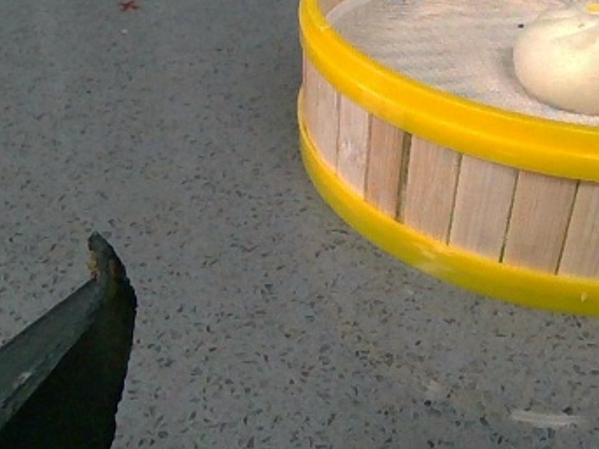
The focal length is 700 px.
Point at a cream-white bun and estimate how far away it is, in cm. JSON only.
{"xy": [585, 58], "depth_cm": 26.9}
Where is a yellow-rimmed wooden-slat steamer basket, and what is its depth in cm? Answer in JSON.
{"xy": [529, 211], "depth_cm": 20.7}
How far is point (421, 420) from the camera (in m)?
0.186
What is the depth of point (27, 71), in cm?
35.4
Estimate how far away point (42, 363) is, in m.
0.075
